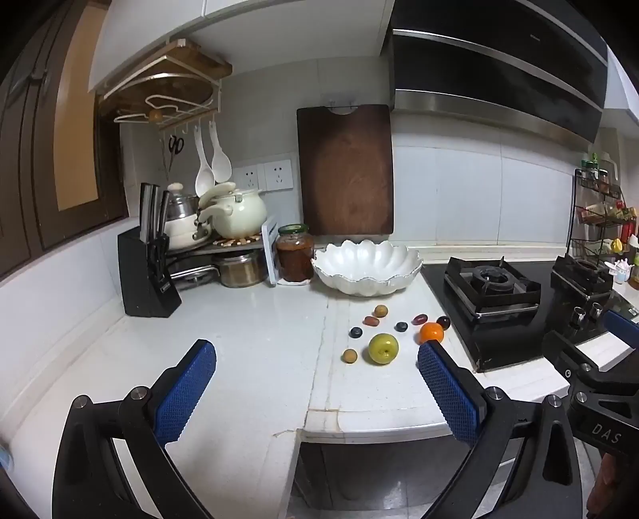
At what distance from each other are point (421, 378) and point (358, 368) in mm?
100

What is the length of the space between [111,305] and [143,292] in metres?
0.16

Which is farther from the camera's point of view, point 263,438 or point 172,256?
point 172,256

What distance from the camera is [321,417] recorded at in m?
0.28

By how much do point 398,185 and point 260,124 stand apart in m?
0.46

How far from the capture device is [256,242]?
609 millimetres

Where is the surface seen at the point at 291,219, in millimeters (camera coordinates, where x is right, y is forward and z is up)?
(-78, 760, 164)

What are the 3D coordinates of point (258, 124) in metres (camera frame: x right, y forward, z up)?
(-0.180, 0.645, 0.452)

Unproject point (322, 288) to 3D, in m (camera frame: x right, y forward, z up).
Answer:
(0.017, 0.635, -0.043)

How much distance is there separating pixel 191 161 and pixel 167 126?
0.505 ft

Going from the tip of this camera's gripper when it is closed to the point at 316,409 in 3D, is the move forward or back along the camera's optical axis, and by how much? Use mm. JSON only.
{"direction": "forward", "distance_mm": 163}

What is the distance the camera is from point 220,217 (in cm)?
60.6

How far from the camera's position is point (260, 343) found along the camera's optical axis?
0.44m

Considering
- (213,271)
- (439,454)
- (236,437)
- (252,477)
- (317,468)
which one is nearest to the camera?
(252,477)

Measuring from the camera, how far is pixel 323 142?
628 millimetres

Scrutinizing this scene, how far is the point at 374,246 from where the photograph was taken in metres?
0.73

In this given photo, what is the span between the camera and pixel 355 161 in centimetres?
63.9

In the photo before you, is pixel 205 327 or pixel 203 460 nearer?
pixel 203 460

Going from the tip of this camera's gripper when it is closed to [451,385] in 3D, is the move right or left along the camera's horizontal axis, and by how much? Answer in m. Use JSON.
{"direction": "right", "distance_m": 0.052}

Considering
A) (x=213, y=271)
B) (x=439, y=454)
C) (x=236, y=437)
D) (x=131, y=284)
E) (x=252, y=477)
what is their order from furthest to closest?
(x=213, y=271) > (x=131, y=284) > (x=439, y=454) > (x=236, y=437) > (x=252, y=477)

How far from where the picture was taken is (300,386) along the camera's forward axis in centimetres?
33.5

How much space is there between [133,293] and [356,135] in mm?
739

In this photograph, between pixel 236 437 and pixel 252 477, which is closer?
pixel 252 477

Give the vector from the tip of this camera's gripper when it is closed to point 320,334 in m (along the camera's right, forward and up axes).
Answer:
(0.008, 0.323, -0.085)

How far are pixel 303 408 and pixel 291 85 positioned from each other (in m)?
0.80

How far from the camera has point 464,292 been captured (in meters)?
0.47

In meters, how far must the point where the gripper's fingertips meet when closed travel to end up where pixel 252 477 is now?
0.22
